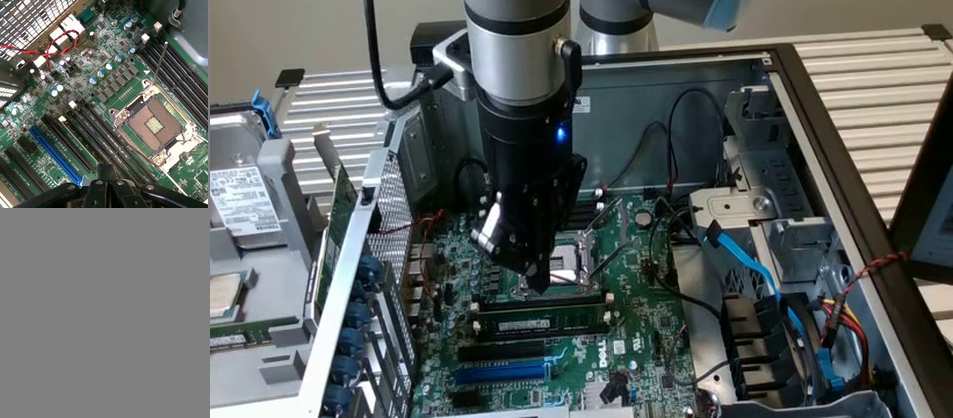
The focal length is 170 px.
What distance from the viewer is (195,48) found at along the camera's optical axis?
212mm

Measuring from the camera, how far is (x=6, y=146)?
0.210 metres

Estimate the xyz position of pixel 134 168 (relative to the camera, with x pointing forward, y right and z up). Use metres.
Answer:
(0.216, 0.039, -0.081)

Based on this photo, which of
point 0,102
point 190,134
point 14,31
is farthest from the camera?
point 190,134

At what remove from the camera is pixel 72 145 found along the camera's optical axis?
0.208 meters

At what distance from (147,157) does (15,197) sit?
0.176 meters

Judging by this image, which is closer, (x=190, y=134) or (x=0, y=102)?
(x=0, y=102)

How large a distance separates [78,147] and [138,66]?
12.8cm

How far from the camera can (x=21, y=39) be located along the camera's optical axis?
16.1 cm

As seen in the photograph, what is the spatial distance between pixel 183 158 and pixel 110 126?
0.333ft

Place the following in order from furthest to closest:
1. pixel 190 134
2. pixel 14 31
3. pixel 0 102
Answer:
pixel 190 134, pixel 0 102, pixel 14 31

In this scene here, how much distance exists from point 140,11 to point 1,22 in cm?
16.6

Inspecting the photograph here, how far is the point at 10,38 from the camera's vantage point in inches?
5.84

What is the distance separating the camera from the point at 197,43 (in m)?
0.205

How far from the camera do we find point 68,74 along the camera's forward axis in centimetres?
20.6

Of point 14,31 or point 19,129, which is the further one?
point 19,129

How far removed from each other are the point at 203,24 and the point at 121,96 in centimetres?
11.3

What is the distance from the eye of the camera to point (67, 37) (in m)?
0.187

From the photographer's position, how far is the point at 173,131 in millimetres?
218

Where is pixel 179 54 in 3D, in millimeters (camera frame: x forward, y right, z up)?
(222, 96, 64)

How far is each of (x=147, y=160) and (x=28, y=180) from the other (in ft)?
0.502

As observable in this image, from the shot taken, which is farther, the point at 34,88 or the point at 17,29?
the point at 34,88

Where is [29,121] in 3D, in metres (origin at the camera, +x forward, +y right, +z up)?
(0.212, -0.096, -0.023)
